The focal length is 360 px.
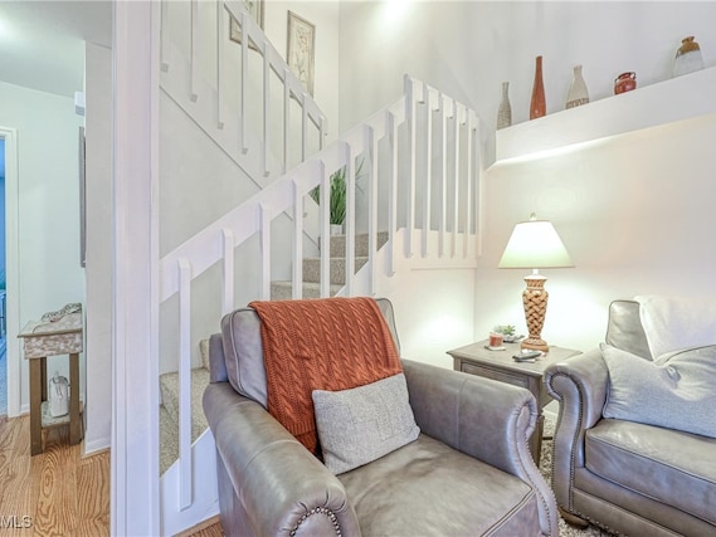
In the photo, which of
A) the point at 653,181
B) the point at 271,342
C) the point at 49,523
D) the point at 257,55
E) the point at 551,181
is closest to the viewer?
the point at 271,342

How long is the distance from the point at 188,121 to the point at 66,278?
1.55 meters

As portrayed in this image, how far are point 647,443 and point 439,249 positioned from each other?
1318 mm

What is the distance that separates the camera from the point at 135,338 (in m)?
1.23

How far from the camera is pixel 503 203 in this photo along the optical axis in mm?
2478

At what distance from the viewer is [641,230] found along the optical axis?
1.93 m

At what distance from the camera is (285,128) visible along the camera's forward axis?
2613 millimetres

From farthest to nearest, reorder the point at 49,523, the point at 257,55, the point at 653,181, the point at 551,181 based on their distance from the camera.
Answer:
the point at 257,55
the point at 551,181
the point at 653,181
the point at 49,523

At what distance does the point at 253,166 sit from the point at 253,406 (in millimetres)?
1890

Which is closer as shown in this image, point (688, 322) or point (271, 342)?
point (271, 342)

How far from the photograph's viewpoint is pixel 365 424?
3.59 ft

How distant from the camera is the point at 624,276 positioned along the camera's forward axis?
1.99 metres

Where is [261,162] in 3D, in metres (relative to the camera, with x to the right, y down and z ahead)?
(-0.70, -0.76, 2.53)

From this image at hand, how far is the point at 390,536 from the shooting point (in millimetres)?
759

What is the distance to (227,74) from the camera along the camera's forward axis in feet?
9.08

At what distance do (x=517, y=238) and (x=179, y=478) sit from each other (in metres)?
1.90

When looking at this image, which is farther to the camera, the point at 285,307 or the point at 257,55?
the point at 257,55

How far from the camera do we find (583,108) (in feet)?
6.44

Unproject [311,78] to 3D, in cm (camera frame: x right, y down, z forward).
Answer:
(-48, -192, 358)

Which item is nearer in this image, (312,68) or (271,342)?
(271,342)

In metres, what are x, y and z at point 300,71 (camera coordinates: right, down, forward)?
(-0.57, -1.93, 3.46)

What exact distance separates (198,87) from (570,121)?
7.34 ft

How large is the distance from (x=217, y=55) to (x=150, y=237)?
1.84 metres
